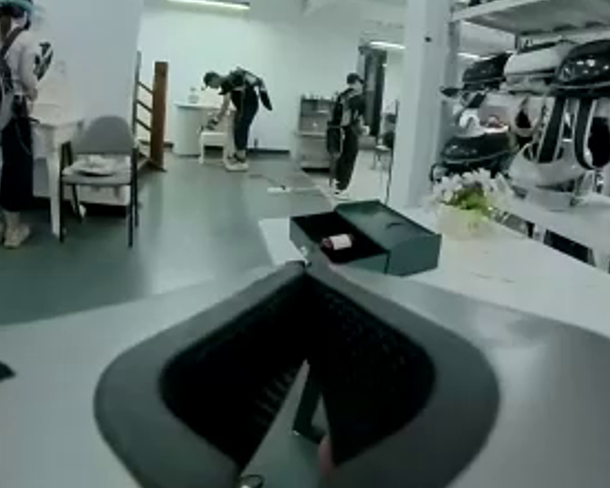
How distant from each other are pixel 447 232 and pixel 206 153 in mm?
4268

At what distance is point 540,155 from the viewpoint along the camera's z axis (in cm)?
104.2

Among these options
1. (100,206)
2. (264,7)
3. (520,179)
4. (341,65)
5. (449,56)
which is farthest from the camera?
(341,65)

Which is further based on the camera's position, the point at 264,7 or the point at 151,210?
the point at 264,7

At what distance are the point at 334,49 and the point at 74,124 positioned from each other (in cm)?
410.1

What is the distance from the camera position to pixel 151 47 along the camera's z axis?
4.013m

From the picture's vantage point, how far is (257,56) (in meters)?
4.448

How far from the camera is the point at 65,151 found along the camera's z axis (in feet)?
6.863

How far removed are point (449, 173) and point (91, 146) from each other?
237.9cm

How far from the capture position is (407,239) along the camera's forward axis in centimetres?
73.6

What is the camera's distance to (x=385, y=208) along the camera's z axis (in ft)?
2.906

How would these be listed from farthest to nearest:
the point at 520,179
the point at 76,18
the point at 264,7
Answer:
the point at 264,7
the point at 76,18
the point at 520,179

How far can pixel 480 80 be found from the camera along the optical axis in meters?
1.378

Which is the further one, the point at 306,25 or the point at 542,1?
the point at 306,25

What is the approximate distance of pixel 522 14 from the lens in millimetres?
1099

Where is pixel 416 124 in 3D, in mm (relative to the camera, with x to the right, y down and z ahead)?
(607, -605, 1670)

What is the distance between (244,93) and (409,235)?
162.09 inches

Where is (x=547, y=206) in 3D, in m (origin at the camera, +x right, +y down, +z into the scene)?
(0.934, -0.077, 1.169)

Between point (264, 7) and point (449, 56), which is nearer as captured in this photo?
point (449, 56)

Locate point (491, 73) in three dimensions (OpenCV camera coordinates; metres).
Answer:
(0.922, -0.748, 1.342)

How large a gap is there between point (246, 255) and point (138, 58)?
171.6cm

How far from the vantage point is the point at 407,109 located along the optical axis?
1.728 m

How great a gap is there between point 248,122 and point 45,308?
358.1cm
